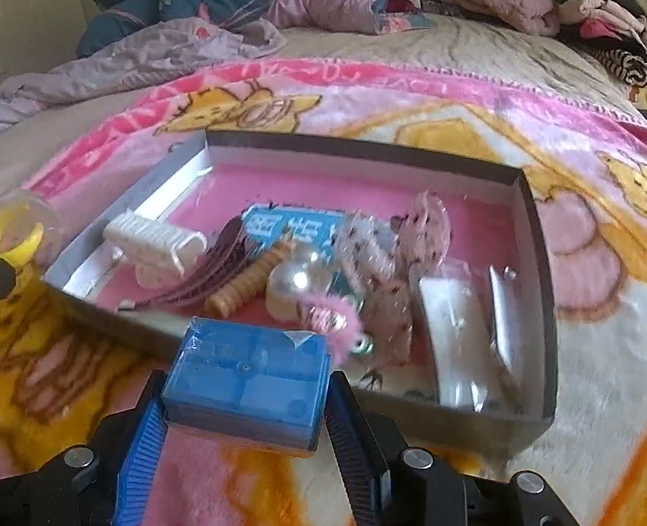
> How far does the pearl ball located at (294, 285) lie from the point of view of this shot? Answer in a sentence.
In this image, the depth of the pearl ball located at (294, 285) is roughly 211 mm.
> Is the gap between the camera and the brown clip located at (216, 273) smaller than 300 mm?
yes
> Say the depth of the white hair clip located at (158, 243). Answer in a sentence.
The camera is separated from the white hair clip located at (158, 243) by 232 mm.
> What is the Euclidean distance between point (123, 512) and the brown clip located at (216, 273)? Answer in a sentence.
Measured point to point, point (123, 512) and the brown clip located at (216, 273) are 185 mm apart.
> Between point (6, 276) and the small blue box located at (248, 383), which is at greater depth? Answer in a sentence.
Comparing point (6, 276) with the small blue box located at (248, 383), the object at greater depth is point (6, 276).
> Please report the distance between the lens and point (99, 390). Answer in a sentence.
The picture puts point (99, 390) at a depth of 196 mm.
